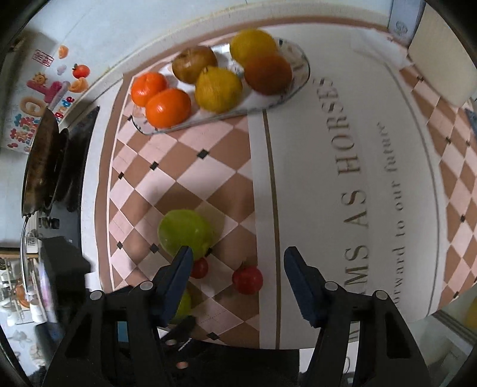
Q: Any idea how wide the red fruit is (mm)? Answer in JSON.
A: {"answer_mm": 32}
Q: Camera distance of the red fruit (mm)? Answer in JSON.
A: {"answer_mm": 169}
